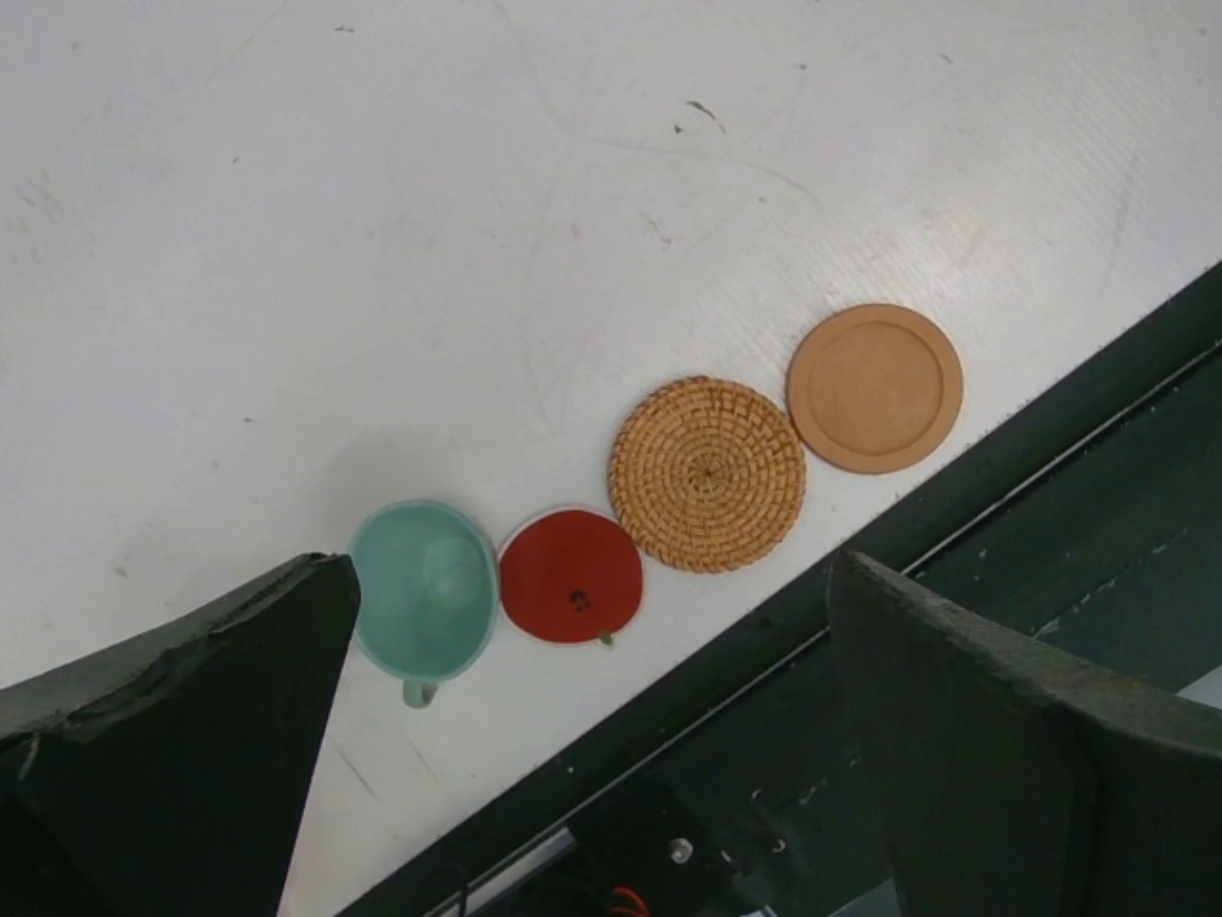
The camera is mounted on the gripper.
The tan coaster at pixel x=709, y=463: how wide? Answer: around 106 mm
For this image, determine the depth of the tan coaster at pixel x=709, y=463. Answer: around 456 mm
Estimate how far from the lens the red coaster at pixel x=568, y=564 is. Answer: around 477 mm
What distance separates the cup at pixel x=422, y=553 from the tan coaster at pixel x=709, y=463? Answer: around 172 mm
